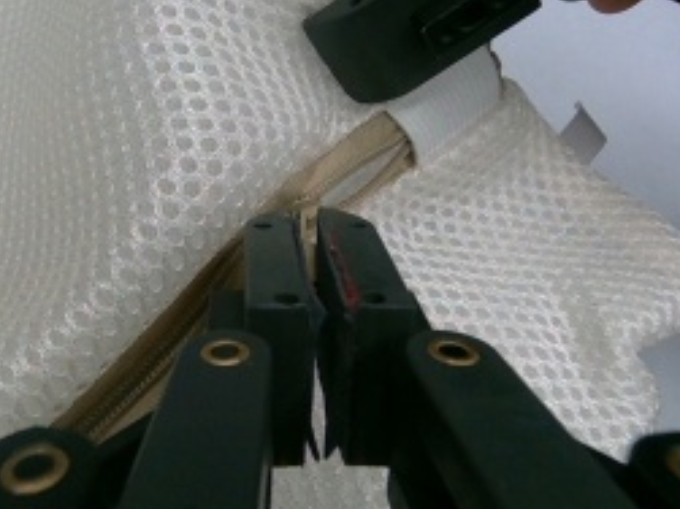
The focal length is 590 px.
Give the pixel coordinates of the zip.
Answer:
(147,369)

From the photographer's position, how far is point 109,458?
60 mm

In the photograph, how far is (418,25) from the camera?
0.129m

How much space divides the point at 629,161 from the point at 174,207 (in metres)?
0.237

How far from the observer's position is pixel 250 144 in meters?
0.128

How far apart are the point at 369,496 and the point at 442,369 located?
5.0 centimetres

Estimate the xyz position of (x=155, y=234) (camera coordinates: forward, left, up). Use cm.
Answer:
(10.8, 3.5, 0.4)

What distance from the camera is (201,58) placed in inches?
5.04

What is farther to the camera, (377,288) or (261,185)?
(261,185)

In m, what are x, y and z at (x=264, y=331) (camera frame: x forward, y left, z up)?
(0.074, 0.010, -0.010)

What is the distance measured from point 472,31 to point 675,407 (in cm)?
16.0

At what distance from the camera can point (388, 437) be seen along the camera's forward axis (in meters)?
0.078

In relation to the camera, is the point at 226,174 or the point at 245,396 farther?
the point at 226,174

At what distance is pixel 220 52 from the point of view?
0.426 feet

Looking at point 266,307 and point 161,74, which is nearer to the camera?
point 266,307

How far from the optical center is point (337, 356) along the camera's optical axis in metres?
0.081

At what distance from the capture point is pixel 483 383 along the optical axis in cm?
6.6
